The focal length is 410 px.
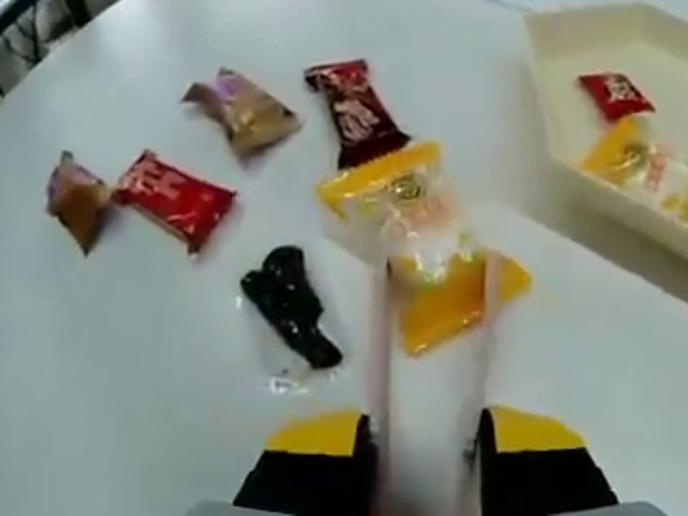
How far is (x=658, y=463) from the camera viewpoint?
0.094 meters

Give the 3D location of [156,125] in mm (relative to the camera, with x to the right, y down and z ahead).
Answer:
(-126, -81, 236)

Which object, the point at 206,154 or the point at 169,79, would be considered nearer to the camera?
the point at 206,154

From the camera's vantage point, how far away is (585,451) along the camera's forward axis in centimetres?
7.2

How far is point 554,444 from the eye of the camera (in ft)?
0.255

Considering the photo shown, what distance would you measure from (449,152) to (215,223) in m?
0.111

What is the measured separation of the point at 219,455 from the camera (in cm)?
13.0

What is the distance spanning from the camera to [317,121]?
0.669 ft

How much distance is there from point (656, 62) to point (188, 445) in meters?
0.331

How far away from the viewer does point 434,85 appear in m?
0.204

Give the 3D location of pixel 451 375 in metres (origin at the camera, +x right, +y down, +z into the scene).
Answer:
(0.035, 0.040, 0.129)

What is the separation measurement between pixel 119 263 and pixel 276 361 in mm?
102

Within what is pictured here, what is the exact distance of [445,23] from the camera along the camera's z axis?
0.239 meters

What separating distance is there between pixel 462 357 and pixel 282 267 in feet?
0.242

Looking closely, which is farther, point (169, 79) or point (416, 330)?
point (169, 79)

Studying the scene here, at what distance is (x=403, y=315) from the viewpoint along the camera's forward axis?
0.136 m

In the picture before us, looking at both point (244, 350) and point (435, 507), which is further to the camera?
point (244, 350)
